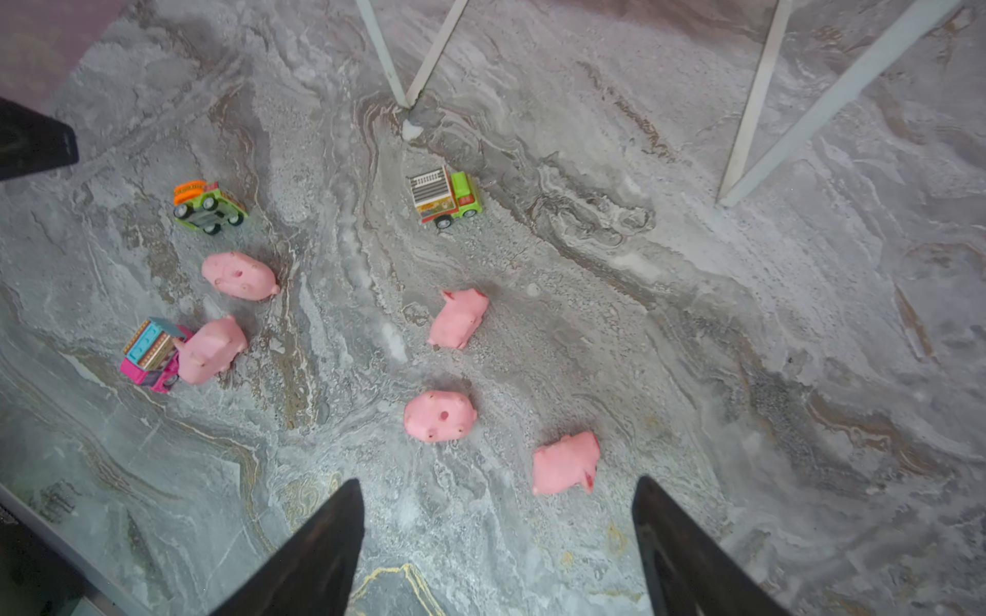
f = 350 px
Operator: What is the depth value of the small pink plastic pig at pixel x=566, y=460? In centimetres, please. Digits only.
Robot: 21.4
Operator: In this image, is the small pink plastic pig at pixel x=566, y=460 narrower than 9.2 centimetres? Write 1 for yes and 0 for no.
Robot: 1
